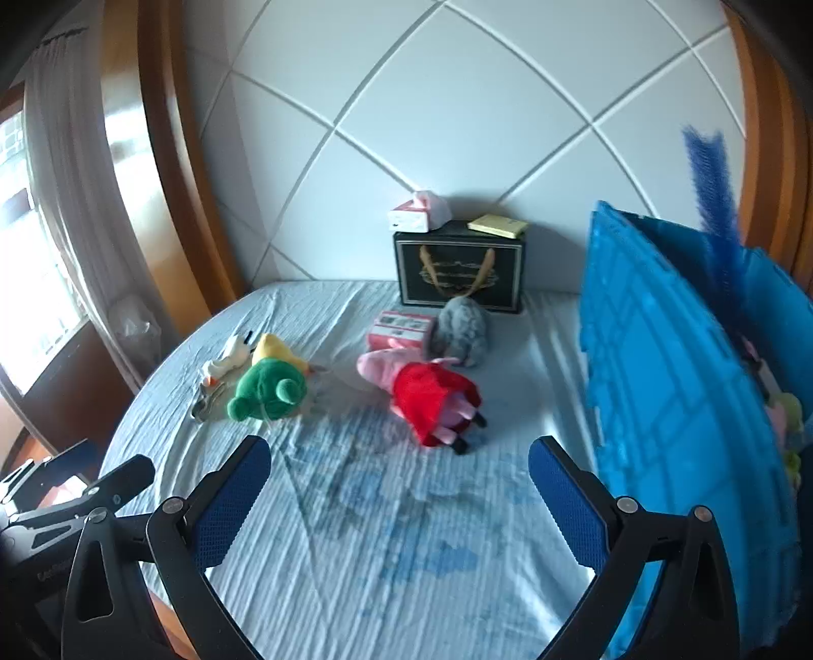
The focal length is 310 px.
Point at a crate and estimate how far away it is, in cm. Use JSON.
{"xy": [664, 434], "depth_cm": 17.3}
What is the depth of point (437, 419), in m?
0.413
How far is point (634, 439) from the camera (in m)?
0.225
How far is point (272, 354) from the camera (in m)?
0.530
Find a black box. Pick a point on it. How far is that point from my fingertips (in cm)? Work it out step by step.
Where the fingertips would meet: at (404, 432), depth ≈ 12.9 cm
Black box: at (452, 251), depth ≈ 61.8 cm
Ahead = object depth - fingertip depth = 61.8 - 12.9 = 48.9 cm
Right of the fingertips ≈ 10.4 cm
Down from the fingertips ≈ -23.1 cm
Distance = √(ahead² + right² + down²) = √(48.9² + 10.4² + (-23.1)²) = 55.1 cm
